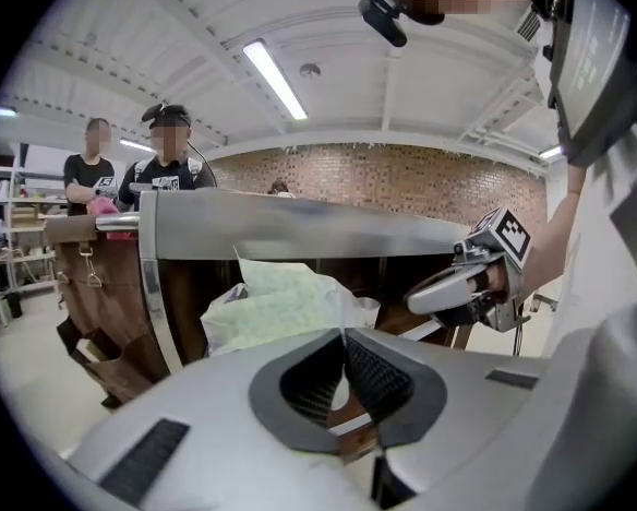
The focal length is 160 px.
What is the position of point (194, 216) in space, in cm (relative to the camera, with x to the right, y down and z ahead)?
(-12.8, -3.8, 14.7)

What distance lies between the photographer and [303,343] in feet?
0.279

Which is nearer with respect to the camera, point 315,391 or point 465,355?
point 465,355

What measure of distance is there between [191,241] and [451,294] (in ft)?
0.934

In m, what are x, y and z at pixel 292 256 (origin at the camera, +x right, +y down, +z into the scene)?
(-0.031, 0.001, 0.196)

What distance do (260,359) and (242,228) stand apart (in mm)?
138

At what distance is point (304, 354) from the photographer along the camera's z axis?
0.242 feet

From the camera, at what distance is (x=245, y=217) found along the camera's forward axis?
0.169 meters

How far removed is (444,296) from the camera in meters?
0.153

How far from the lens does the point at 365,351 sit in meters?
0.080

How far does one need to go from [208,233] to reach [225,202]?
36mm

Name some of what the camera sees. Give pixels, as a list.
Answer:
- packet (288, 301)

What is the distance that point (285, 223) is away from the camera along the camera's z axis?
186 millimetres

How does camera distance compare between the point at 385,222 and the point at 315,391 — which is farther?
the point at 385,222

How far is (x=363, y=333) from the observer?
0.309 ft

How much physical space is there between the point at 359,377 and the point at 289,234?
0.155 m

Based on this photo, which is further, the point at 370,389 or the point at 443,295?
the point at 443,295

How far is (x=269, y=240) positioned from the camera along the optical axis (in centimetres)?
18.3
